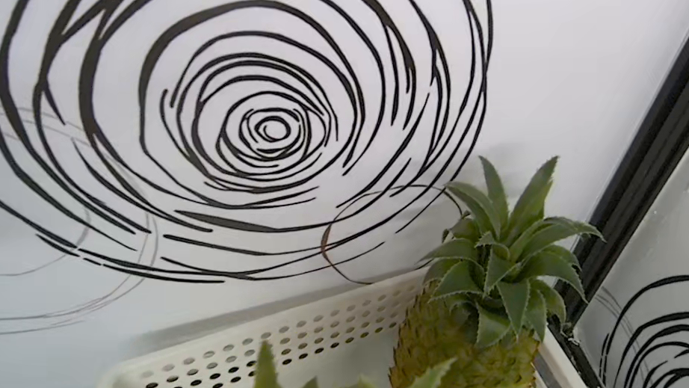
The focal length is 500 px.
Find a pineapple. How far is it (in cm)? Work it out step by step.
Pixel: (481, 312)
Edge pixels: (426, 259), (563, 304)
Span in the image = sqrt((563 - 426)^2 + (304 - 259)^2) = 144 px
Physical span ≈ 9.4 cm
Distance = focal length * physical span / span in the image = 500 * 9.4 / 144 = 32.6 cm
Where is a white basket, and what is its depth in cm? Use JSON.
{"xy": [332, 340], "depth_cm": 45.2}
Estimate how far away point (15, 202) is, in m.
0.302
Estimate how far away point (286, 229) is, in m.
0.384
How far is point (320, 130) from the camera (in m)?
0.332
